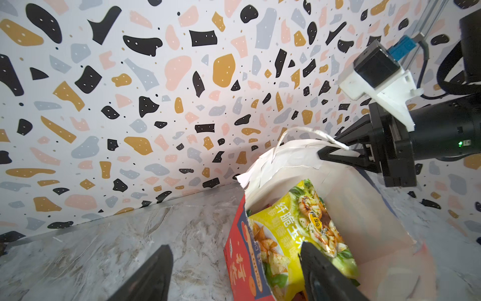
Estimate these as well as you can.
the yellow packet at (299, 224) distance (gripper tips):
195 mm
